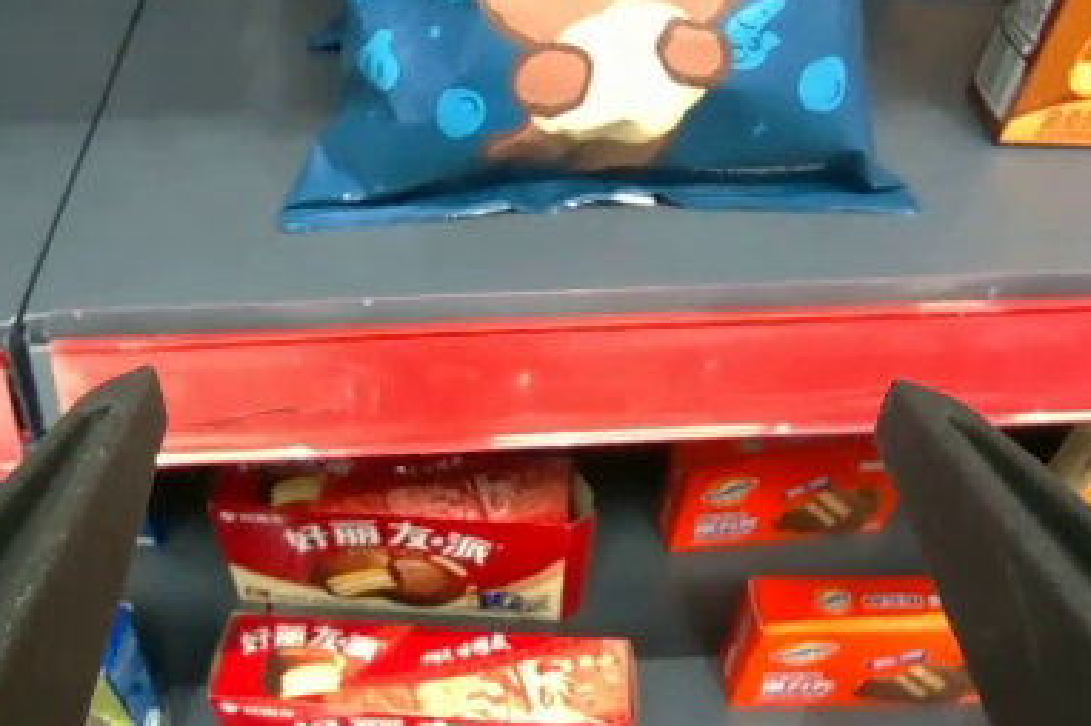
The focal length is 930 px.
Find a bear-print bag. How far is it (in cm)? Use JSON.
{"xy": [595, 58], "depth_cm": 24.9}
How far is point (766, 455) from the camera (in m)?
0.621
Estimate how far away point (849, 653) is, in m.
0.552
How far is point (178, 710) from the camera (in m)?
0.595
